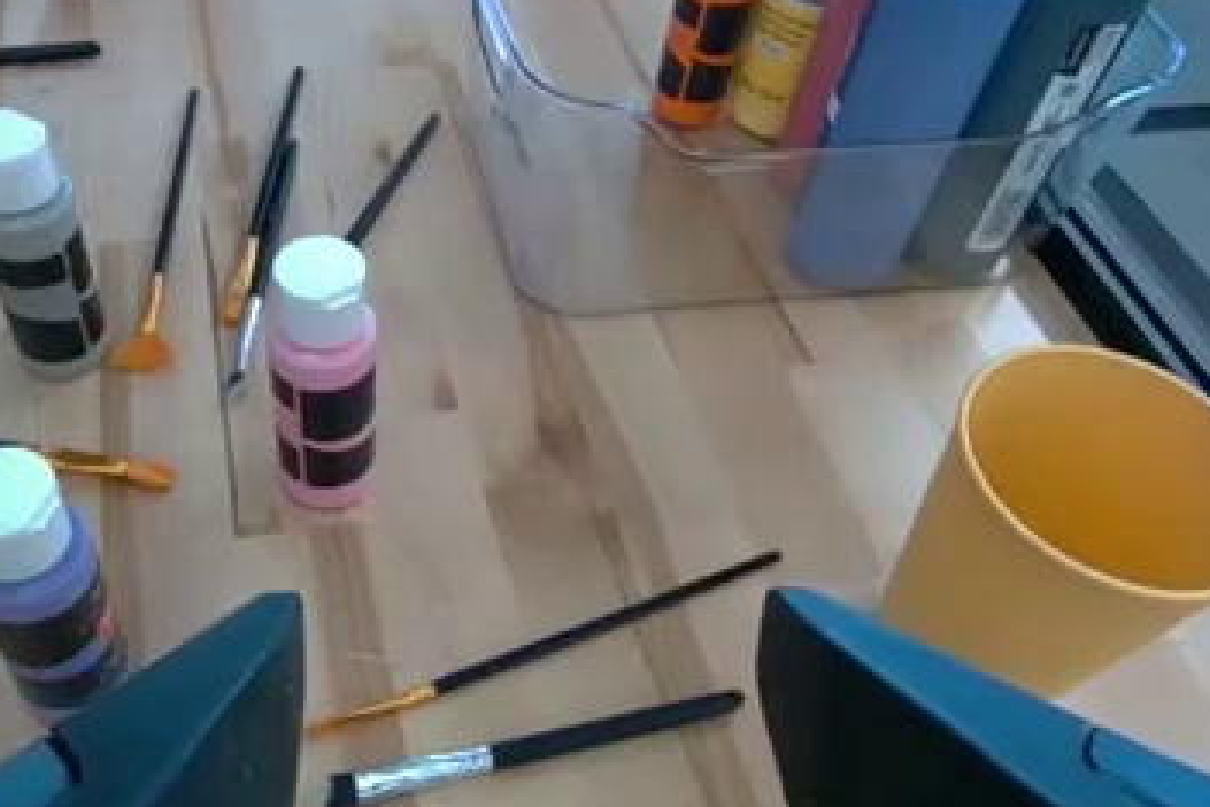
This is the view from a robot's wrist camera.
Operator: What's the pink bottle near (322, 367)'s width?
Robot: 3.3 cm
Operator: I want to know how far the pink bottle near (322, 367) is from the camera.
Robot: 33.2 cm
